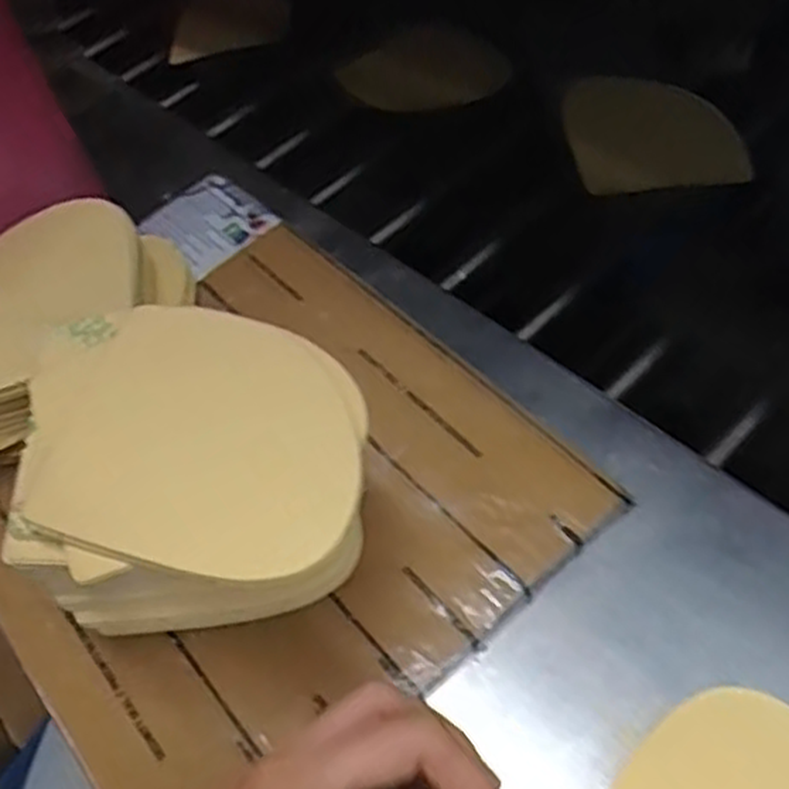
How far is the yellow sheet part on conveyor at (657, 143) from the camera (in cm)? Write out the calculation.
Opposite edges: (567, 142), (734, 126)
Physical size ≈ 10.2 cm
Size in pixels = sqrt((734 - 567)^2 + (142 - 126)^2) = 168 px
Focal length ≈ 840 px
Distance from the camera = focal length * physical size / size in pixels = 840 * 10.2 / 168 = 51.0 cm
